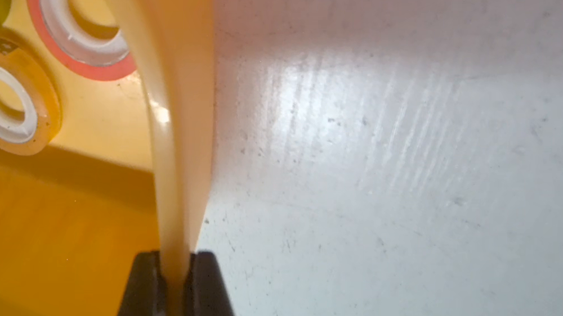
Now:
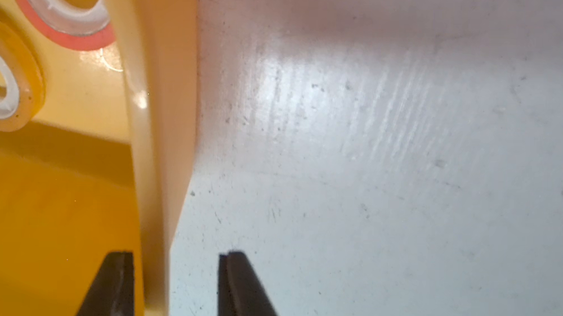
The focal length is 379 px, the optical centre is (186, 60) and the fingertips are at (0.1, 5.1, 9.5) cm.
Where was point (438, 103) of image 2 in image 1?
[457, 141]
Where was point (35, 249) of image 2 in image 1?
[49, 275]
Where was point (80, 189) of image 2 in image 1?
[96, 213]
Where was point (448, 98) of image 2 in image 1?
[467, 136]
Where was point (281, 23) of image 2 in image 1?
[298, 59]
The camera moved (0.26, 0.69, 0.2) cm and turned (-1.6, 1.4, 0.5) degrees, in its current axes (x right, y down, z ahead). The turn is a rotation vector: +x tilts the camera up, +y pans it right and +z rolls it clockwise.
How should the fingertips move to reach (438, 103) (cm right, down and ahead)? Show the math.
In image 1: (457, 141)
Lens distortion: small
With the camera's turn undone = (457, 141) rotated by (1.6, -1.4, -0.5) degrees = (442, 126)
Shift in y = 126 − 103 = 23 px
Pixels from centre = 126 − 60 = 66 px
Depth = (focal length × move down − pixels from centre × move ahead) ÷ shift = (379 × 0.69 − 66 × 0.2) ÷ 23 = (261.51 − 13.2) ÷ 23 = 248.31 ÷ 23 = 10.8 cm
Right of the camera = (x − centre x) × depth ÷ focal length = (438 − 186) × 10.8 ÷ 379 = 7.2 cm
Down from the camera = (y − centre y) × depth ÷ focal length = (103 − 60) × 10.8 ÷ 379 = 1.2 cm
From the fingertips = (right, down, depth) − fingertips = (7.2, 1.2, 10.8) − (0.1, 5.1, 9.5) = (7.1, -3.9, 1.3) cm
Would the fingertips close on that exact spot? no
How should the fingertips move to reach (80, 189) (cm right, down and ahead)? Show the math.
In image 1: (96, 213)
Lens distortion: small, but non-square pixels can throw off triangulation
Depth by eye ≈ 18.0 cm
Right of the camera ≈ -5.0 cm
Down from the camera ≈ 5.7 cm
From the fingertips = (right, down, depth) − fingertips = (-5.0, 5.7, 18.0) − (0.1, 5.1, 9.5) = (-5.1, 0.6, 8.5) cm
Would the fingertips close on that exact spot? no
